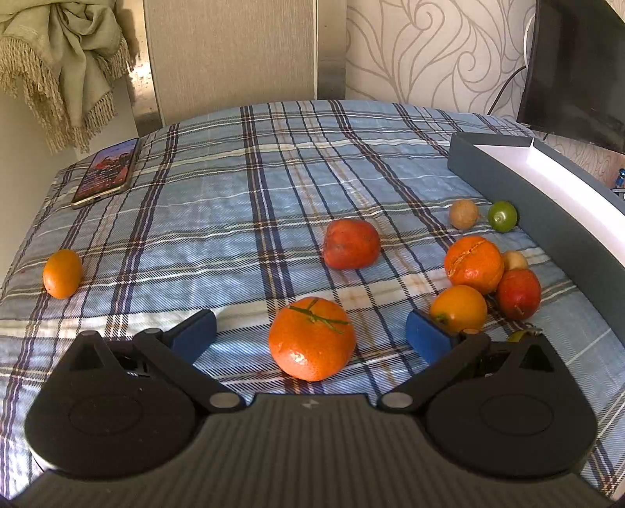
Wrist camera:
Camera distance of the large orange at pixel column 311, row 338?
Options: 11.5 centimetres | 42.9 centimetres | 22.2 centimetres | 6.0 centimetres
11.5 centimetres
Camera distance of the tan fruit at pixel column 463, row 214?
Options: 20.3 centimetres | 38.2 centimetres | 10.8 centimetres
20.3 centimetres
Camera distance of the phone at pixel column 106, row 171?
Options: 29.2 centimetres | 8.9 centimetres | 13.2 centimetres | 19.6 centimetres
29.2 centimetres
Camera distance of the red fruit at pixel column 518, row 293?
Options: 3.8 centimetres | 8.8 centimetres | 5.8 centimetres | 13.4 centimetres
13.4 centimetres
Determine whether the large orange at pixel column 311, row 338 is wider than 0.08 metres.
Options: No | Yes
No
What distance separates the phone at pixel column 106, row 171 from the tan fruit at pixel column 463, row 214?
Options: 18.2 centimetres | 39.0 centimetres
39.0 centimetres
